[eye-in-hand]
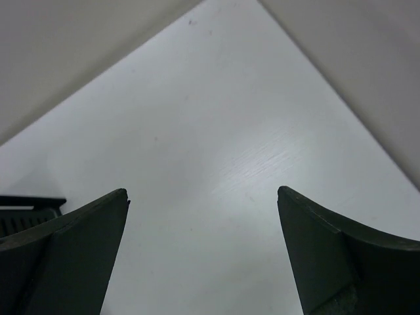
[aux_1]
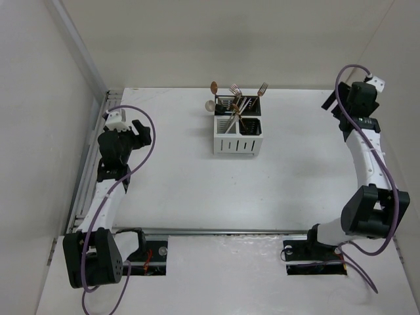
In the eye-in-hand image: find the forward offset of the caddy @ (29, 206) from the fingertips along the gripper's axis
0.110 metres forward.

